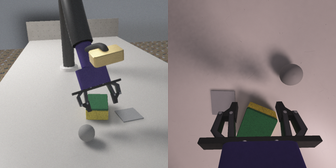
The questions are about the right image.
Input: How far apart are the jaw tips and the ball at pixel 291,74? Roughly is fine.
Output: 75 mm.
Input: Where does the tile at pixel 221,100 sit, left or right, with respect to the gripper?
Output: Left.
Input: Say the depth of the tile at pixel 221,100. Roughly is fine.
Output: 208 mm.
